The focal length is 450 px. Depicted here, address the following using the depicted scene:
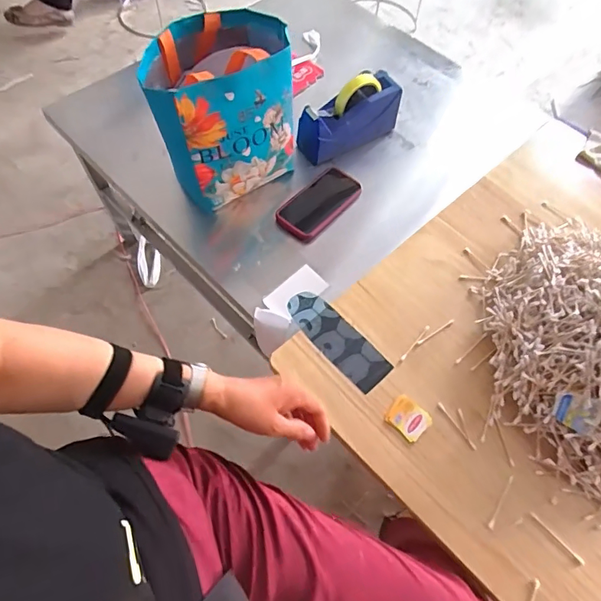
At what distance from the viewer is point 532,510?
1.872ft

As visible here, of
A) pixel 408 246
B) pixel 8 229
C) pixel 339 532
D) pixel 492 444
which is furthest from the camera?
pixel 8 229

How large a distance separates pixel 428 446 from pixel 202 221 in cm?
58.7

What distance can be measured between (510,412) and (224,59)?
2.292ft

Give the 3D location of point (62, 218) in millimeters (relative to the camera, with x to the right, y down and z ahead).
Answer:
(-768, -264, 1470)

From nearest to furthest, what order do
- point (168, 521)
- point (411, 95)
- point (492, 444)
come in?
1. point (168, 521)
2. point (492, 444)
3. point (411, 95)

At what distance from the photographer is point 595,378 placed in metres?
0.56

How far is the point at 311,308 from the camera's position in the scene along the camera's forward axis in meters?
0.69

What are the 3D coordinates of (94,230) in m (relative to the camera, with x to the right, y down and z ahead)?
(-0.651, -0.221, 1.435)

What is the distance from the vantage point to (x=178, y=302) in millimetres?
1327

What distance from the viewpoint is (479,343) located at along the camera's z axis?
26.63 inches

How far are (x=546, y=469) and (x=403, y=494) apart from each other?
0.19 m

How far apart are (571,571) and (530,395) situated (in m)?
0.21

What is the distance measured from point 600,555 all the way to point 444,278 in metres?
0.41

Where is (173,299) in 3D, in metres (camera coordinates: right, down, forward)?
(-0.373, -0.003, 1.332)

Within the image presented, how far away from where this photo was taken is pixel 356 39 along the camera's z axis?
114.4 centimetres

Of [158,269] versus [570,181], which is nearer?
[570,181]

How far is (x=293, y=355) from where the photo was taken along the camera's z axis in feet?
2.14

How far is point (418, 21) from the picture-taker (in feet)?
6.68

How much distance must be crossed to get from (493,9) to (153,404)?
2.51m

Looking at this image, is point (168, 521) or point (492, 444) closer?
point (168, 521)

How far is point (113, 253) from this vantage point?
1378mm

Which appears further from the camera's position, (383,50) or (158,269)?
(158,269)
